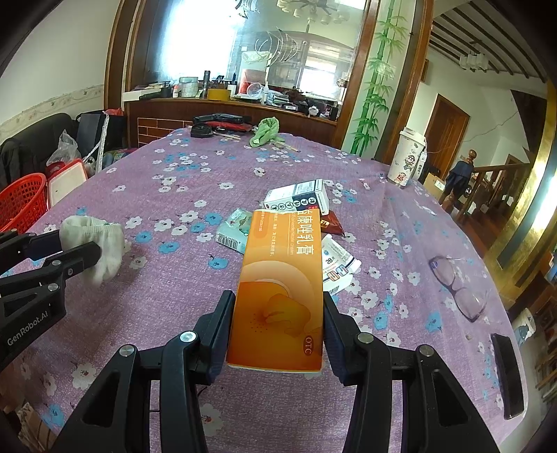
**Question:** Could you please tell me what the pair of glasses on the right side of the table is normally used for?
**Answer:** Helping someone see clearly

**Question:** What's the camera depth reading for the spot at pixel (222, 387)? Give it in cm.
**Answer:** 12.5 cm.

**Question:** Find the distance between the cloth seen at (110, 247) and the camera. Give it in cm.
**Answer:** 13.3 cm.

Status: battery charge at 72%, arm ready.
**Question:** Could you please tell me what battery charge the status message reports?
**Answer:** The battery charge is reported as 72%.

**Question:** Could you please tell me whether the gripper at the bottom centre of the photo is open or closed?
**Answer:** The gripper's fingers are apart, with an object between them.

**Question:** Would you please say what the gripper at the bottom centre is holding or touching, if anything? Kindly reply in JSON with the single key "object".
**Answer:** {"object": "orange rectangular box"}

